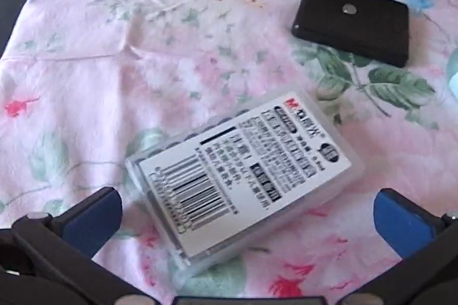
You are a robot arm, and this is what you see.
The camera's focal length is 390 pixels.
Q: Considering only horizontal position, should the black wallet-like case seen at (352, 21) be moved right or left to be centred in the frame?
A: Left.
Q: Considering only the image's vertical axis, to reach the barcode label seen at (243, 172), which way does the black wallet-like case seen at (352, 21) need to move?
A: Down.
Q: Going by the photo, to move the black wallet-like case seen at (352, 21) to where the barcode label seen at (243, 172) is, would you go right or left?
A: Left.
